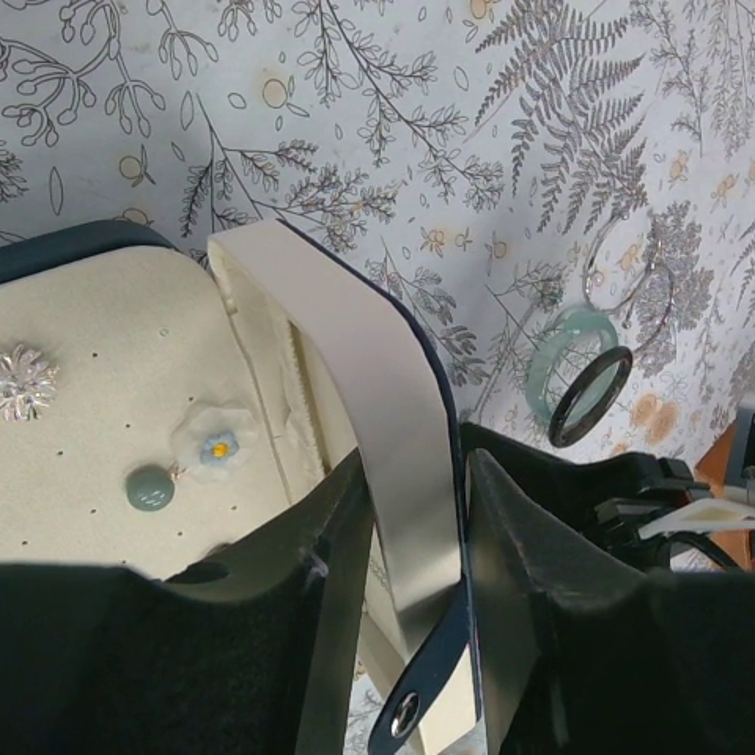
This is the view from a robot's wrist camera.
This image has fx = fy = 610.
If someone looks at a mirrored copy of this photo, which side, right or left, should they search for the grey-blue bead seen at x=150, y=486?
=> right
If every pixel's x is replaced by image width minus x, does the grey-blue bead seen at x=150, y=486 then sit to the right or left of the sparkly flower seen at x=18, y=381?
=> left
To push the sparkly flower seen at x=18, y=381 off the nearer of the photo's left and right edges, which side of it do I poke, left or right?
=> right
